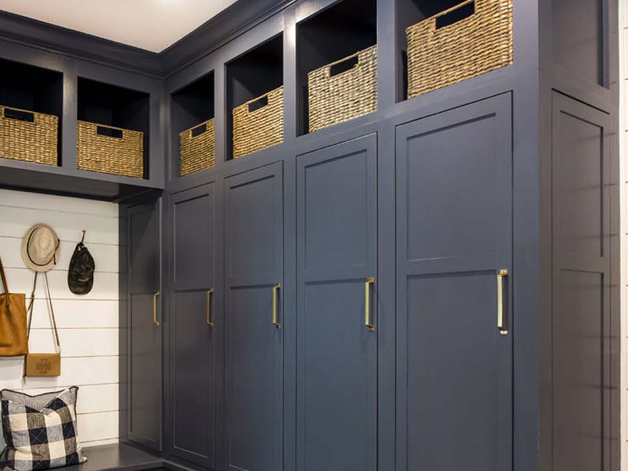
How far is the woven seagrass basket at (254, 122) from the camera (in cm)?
294.5
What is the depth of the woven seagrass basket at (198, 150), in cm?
333.2
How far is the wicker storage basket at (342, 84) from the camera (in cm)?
250.8
